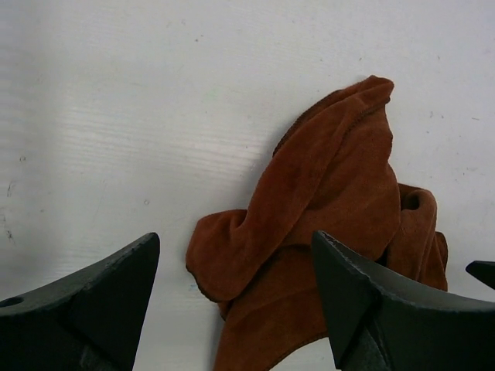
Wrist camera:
[request] Estimate how much forward motion is left before the fingertips come level with the towel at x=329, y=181.
[reply] 7.7 centimeters
[request] The towel, left or right of the fingertips, and how much?
[reply] right 6.7 centimeters
